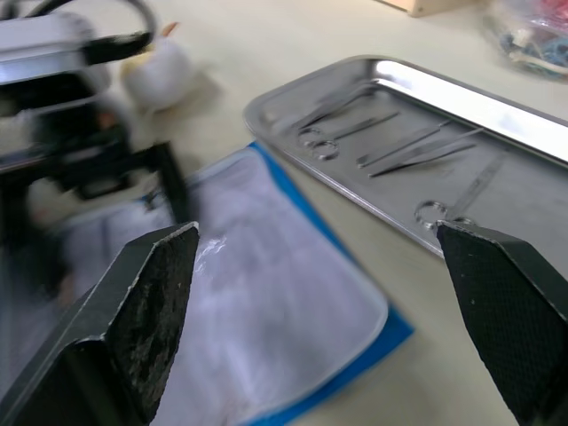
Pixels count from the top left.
distance from pixel column 472, row 185 to pixel column 368, row 395 in centimetres? No need to be exact. Around 18 cm.
Looking from the camera, how much further away is pixel column 90, row 51 than pixel column 515, row 379 in centimetres? No need to be exact. Around 10 cm.
Which one is closer up, pixel column 472, row 185 or pixel column 390, row 120? Pixel column 472, row 185.
Pixel column 15, row 113 is it farther from camera than pixel column 483, row 327? Yes.
Could you estimate how far pixel column 368, row 395 is from the camera in centimetres? No need to be exact. Around 15 cm.
